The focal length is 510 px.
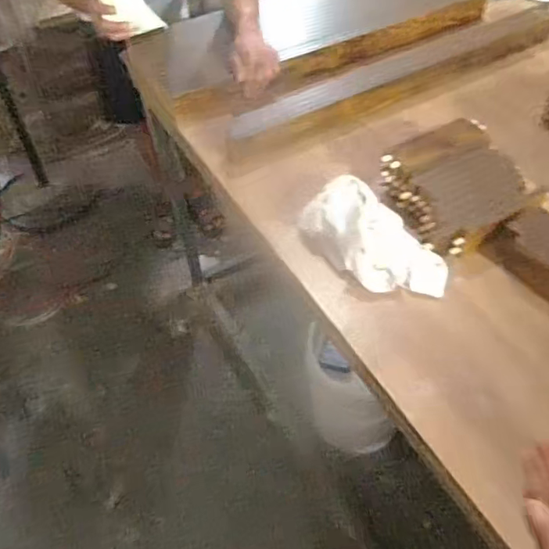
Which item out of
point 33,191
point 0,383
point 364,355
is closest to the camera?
point 364,355

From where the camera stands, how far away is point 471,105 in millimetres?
1061

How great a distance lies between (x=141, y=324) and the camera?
6.102ft

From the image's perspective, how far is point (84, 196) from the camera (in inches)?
86.63

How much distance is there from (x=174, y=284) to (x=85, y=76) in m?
0.924

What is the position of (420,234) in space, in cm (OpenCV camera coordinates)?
(23.3, -6.4, 81.3)

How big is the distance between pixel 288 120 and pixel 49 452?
121.1cm

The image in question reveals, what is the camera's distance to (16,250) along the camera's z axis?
2.053 m

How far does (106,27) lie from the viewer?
1080 mm

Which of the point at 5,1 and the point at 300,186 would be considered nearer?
the point at 300,186

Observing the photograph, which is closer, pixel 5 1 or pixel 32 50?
pixel 32 50

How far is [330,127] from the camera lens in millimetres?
1036

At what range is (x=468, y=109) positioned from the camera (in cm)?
106.0

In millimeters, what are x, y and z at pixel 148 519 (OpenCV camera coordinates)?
(-353, 686, 1455)

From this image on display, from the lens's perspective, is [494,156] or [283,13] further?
[283,13]

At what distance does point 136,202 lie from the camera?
2233 millimetres

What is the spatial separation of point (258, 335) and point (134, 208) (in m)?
0.837

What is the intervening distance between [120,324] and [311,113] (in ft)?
3.892

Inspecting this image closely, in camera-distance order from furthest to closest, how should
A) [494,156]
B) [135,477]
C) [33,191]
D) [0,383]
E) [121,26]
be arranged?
[33,191] → [0,383] → [135,477] → [121,26] → [494,156]

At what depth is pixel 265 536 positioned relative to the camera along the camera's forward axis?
1500mm

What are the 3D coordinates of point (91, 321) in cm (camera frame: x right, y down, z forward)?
(-66.6, 17.2, 188.7)

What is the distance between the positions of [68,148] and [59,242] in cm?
40.0

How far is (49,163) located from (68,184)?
0.357ft
